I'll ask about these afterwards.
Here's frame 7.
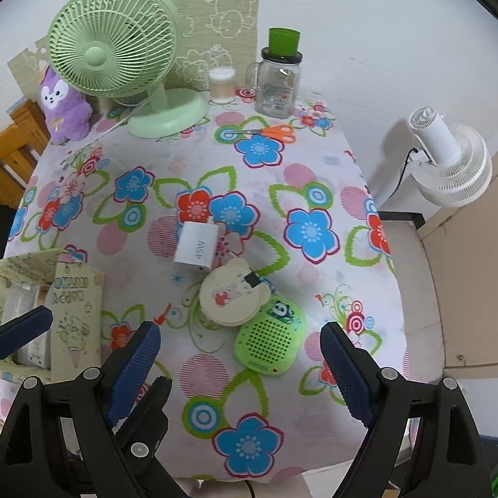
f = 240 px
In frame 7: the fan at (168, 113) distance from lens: 38cm
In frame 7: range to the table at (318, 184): 34cm
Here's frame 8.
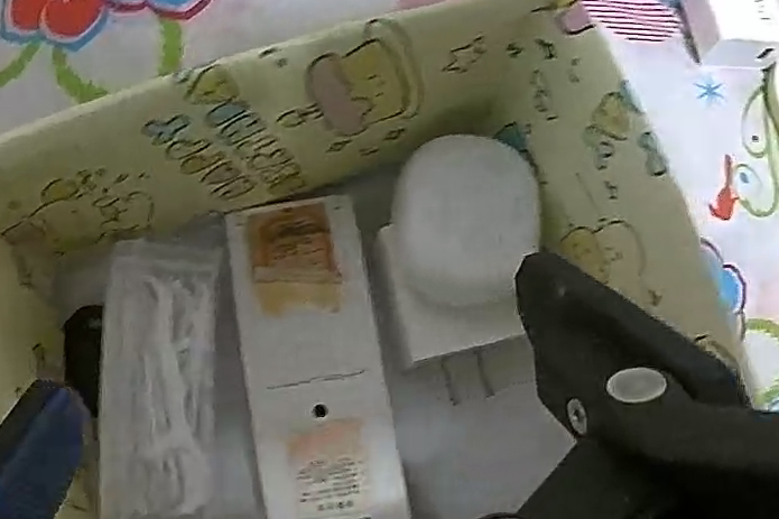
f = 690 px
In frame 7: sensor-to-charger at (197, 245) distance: 28cm
